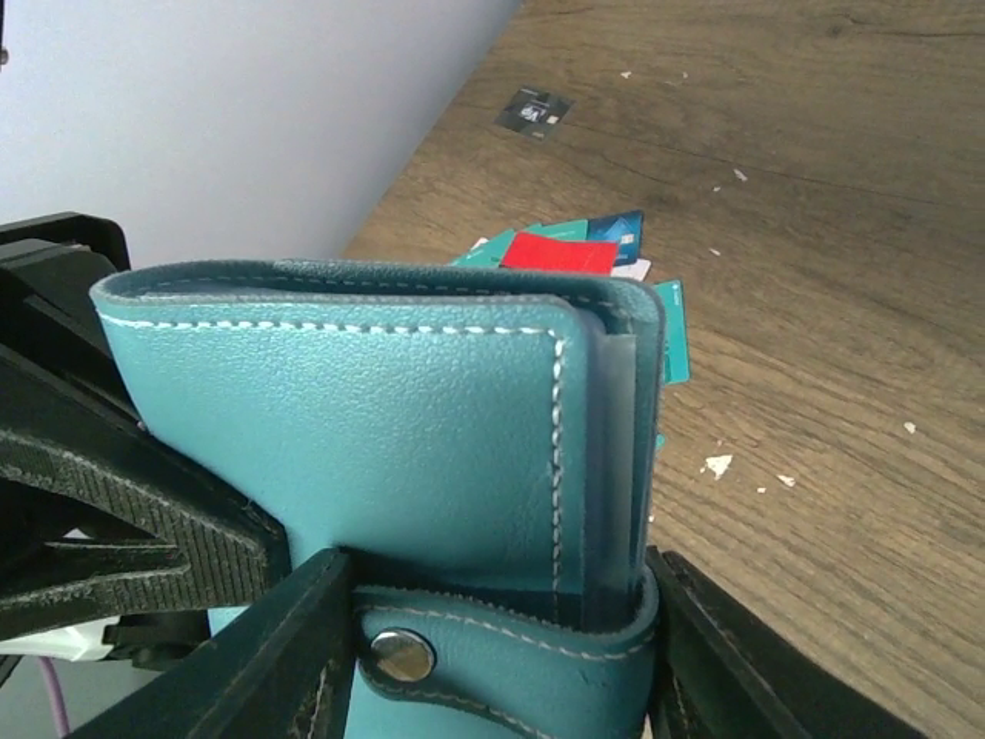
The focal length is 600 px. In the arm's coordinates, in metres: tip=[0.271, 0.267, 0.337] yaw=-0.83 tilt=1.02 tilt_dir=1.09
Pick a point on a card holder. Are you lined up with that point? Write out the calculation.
Card holder: pixel (339, 431)
Where the gripper would land if lowered straight down: (499, 586)
Error right in the image ≈ -0.007 m
Error up in the image ≈ 0.016 m
Image right, in the arm's axes = (cos(yaw), sin(yaw)) = (cos(-0.83), sin(-0.83)) = (0.675, -0.738)
Image up, in the arm's axes = (-sin(yaw), cos(yaw)) = (0.738, 0.675)
Move = error right · image right + error up · image up = -0.007 · (0.675, -0.738) + 0.016 · (0.738, 0.675) = (0.007, 0.016) m
Goal = tip + move = (0.271, 0.267) + (0.007, 0.016) = (0.278, 0.283) m
Length of the move = √(0.007² + 0.016²) = 0.017 m
Lined up (within 0.02 m)? 0.017 < 0.02, so yes
